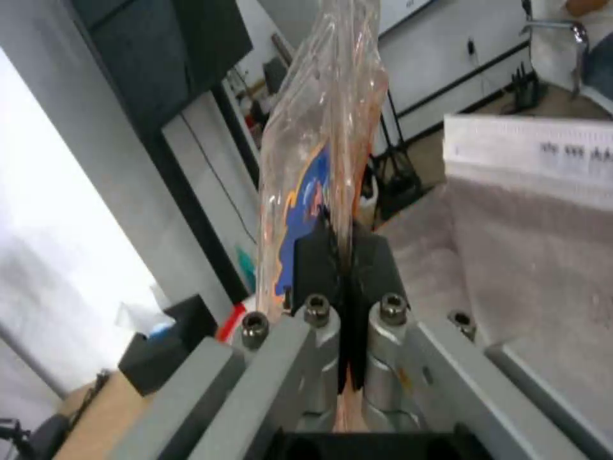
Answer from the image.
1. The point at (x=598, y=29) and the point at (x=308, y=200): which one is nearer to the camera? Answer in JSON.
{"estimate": "point at (x=308, y=200)"}
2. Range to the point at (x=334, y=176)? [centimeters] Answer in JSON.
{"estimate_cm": 13.0}
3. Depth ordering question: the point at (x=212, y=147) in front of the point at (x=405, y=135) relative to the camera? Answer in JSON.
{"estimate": true}
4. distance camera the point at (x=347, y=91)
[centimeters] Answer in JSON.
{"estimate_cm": 12.5}
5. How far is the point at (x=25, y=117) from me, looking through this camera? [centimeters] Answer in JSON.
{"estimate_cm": 66.1}
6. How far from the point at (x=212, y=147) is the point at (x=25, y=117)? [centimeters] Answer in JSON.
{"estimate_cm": 60.4}
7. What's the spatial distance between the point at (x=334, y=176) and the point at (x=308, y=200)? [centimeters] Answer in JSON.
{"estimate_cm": 1.9}
